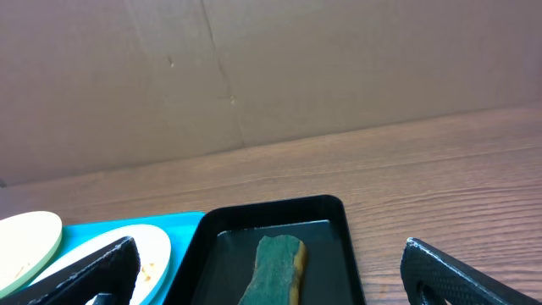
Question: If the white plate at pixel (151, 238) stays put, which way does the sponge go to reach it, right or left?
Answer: left

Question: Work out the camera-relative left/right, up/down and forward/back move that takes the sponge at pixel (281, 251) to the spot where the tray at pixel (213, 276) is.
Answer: left: 0.079 m, down: 0.039 m and forward: 0.025 m

